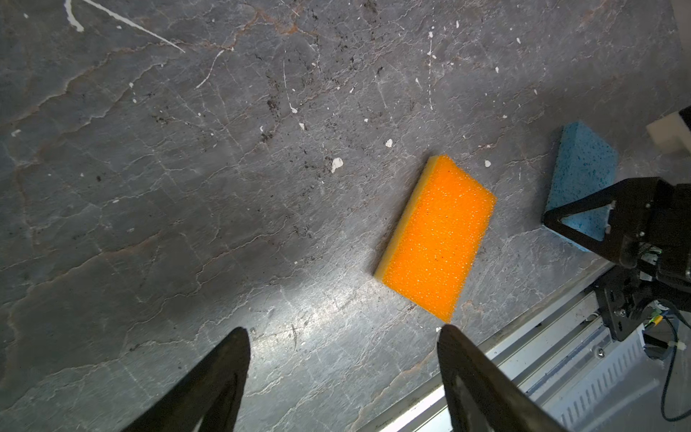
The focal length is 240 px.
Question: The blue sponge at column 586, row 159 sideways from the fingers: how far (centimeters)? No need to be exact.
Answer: right by 27 cm

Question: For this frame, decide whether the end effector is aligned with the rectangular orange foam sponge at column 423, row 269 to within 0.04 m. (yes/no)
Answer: no

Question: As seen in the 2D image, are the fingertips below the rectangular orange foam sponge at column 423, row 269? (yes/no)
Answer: yes

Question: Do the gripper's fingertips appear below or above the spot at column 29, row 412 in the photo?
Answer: above

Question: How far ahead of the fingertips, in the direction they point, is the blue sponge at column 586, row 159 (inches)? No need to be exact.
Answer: approx. 8 in

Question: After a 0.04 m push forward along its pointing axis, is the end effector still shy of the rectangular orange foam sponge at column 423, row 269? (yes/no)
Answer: yes

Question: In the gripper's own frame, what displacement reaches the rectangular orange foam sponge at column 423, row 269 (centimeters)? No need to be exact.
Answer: right by 6 cm, down by 4 cm and forward by 9 cm

